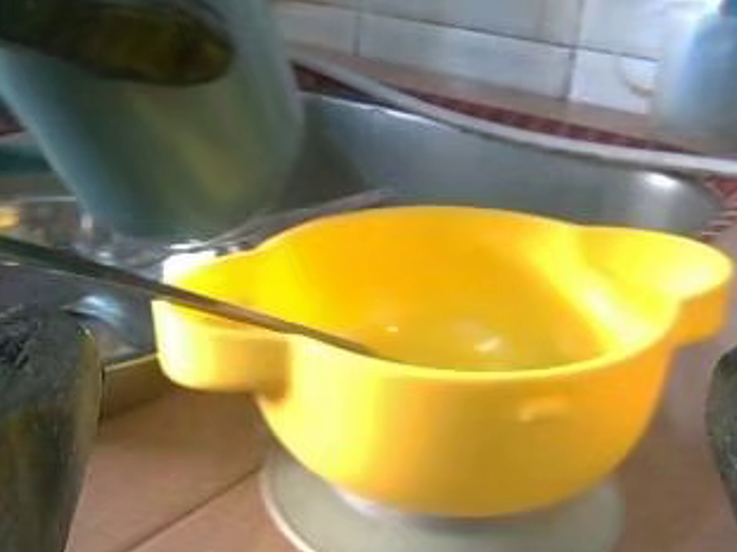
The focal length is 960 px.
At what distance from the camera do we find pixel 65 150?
0.810ft

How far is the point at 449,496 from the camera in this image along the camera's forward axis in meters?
0.21

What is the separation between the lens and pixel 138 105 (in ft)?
0.77

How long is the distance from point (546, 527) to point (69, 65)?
0.15m

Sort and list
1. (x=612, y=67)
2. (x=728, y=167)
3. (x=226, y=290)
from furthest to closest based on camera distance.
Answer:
(x=612, y=67)
(x=728, y=167)
(x=226, y=290)

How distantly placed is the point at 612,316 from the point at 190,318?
0.391 ft

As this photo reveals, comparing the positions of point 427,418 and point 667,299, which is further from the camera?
point 667,299

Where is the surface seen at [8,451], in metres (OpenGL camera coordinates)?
(-0.028, -0.013, -0.072)

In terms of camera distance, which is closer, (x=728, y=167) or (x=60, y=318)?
(x=60, y=318)

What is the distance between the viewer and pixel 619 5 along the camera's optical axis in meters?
0.66

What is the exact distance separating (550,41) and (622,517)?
0.51 metres

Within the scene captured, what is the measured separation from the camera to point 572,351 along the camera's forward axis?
0.27m

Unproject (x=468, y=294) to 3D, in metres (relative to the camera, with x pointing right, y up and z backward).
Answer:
(0.030, -0.005, -0.284)

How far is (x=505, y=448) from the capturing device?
20.1cm

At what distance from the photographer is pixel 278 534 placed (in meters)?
0.24

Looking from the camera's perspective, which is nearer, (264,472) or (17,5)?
(17,5)

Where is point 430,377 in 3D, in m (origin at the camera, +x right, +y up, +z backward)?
(0.013, -0.020, -0.193)

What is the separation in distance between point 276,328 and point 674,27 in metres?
0.44

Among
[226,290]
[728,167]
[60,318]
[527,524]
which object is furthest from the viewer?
[728,167]

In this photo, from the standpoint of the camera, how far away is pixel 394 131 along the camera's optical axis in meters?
0.69

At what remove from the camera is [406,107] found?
2.228 ft
